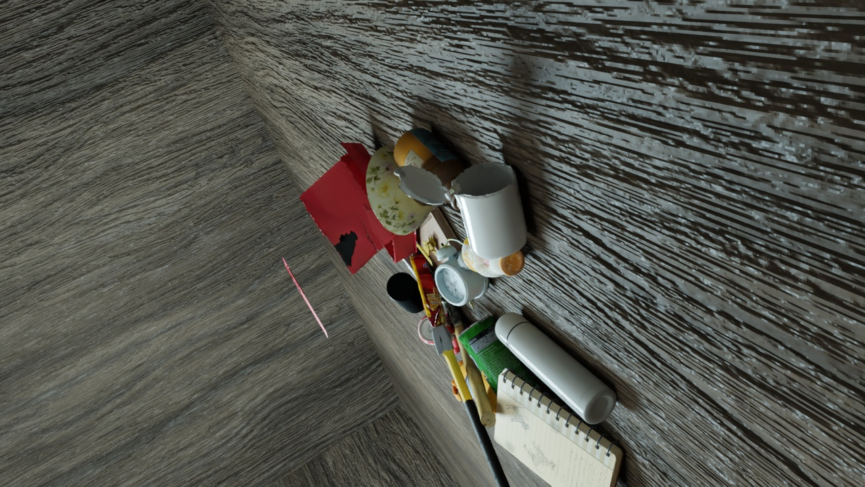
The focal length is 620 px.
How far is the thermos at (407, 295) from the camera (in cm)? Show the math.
Opposite edges: (406, 272), (406, 311)
Actual size across the view ≈ 8.4 cm
Apparent size = 311 - 272 = 39 px
Distance from the camera = focal length × actual size / apparent size = 620 × 8.4 / 39 = 133.5 cm
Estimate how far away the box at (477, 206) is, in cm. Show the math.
Opposite edges: (400, 188), (518, 188)
Actual size across the view ≈ 14.1 cm
Apparent size = 518 - 400 = 118 px
Distance from the camera = focal length × actual size / apparent size = 620 × 14.1 / 118 = 74.1 cm
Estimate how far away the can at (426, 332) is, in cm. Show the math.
Opposite edges: (419, 319), (451, 333)
Actual size across the view ≈ 7.3 cm
Apparent size = √((451 - 419)² + (333 - 319)²) = 35 px
Distance from the camera = focal length × actual size / apparent size = 620 × 7.3 / 35 = 129.3 cm
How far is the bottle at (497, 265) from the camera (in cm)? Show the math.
Opposite edges: (460, 255), (523, 268)
Actual size across the view ≈ 8.6 cm
Apparent size = √((523 - 460)² + (268 - 255)²) = 64 px
Distance from the camera = focal length × actual size / apparent size = 620 × 8.6 / 64 = 83.3 cm
